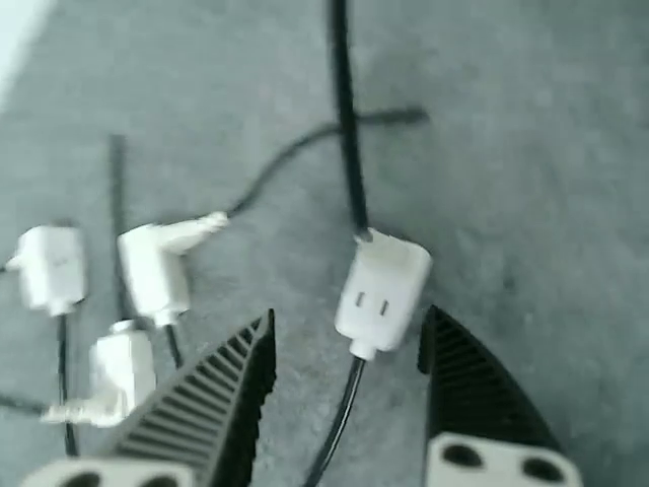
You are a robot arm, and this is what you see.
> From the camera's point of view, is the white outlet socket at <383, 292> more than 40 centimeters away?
Nope
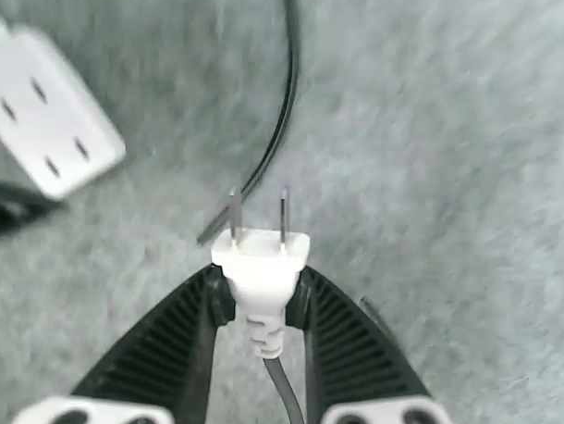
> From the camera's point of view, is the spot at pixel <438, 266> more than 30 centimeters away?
Nope
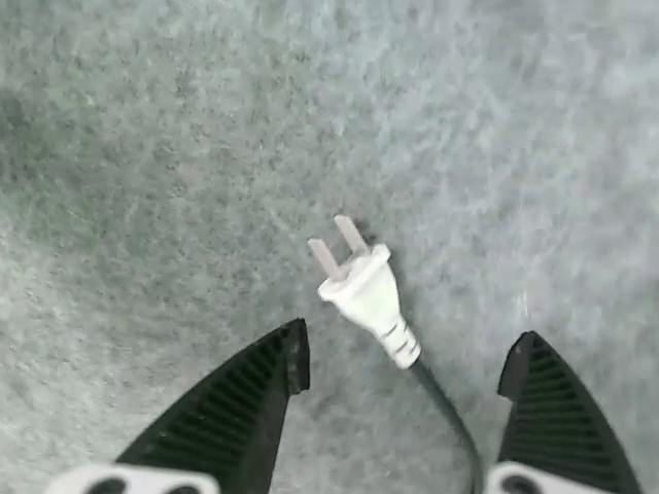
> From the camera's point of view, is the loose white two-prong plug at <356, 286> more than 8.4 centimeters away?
Yep
